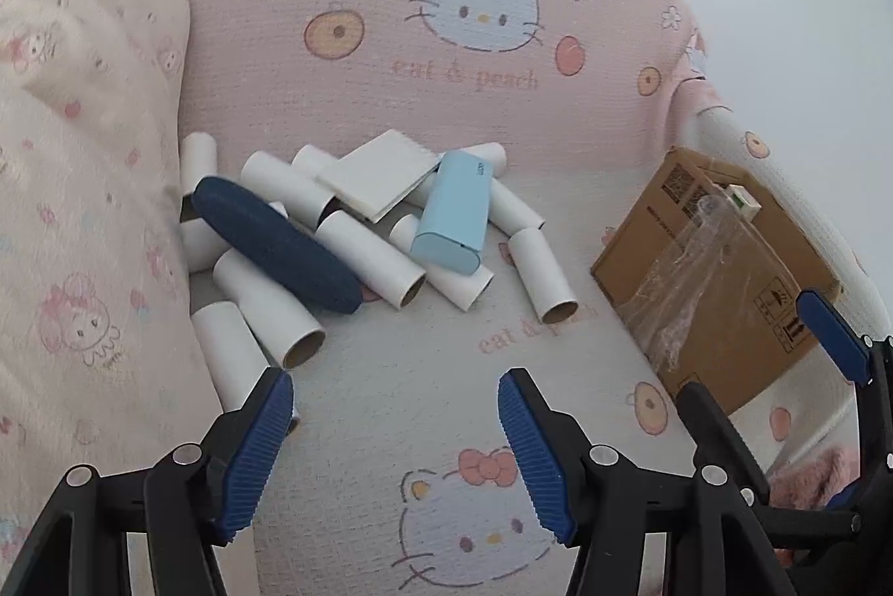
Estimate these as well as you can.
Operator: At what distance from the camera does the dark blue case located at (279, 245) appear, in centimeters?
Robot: 28.0 cm
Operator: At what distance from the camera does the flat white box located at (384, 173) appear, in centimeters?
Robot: 40.3 cm
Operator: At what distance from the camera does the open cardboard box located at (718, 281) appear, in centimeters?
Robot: 29.6 cm
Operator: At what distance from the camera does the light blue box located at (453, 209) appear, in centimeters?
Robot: 36.3 cm
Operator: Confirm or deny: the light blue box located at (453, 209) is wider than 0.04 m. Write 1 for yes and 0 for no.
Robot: 1
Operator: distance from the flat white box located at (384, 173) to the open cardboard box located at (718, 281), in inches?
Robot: 13.9 in
